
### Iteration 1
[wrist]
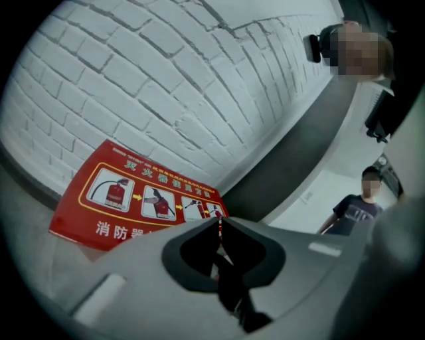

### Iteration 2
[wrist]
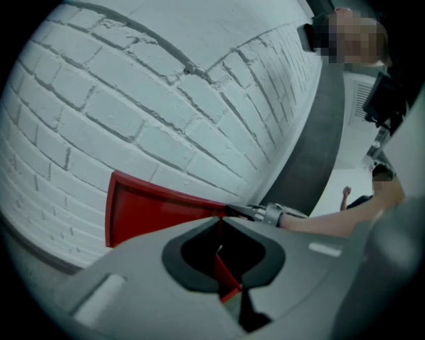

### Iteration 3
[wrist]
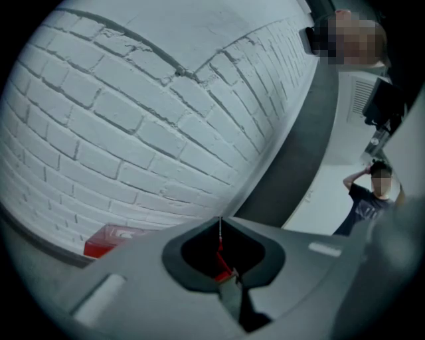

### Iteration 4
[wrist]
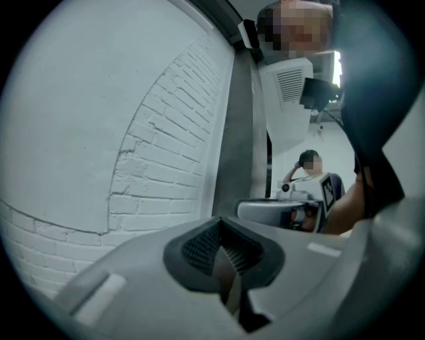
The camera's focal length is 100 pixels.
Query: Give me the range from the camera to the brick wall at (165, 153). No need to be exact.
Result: 37 cm
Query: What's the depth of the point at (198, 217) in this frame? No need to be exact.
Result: 49 cm
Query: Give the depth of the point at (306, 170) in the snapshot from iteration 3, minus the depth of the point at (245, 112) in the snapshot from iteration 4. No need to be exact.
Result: -24 cm
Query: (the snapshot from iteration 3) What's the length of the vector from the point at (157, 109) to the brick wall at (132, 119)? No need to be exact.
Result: 6 cm
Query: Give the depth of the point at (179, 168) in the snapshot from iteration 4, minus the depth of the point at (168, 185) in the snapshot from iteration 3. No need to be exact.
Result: 15 cm
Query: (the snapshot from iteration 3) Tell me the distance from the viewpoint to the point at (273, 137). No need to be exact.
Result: 43 cm
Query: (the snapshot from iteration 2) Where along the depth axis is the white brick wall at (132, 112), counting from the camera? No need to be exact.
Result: 13 cm
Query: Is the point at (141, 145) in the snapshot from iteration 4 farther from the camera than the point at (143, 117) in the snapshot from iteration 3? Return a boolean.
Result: true
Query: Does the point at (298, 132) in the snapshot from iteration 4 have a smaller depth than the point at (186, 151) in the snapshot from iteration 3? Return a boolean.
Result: false
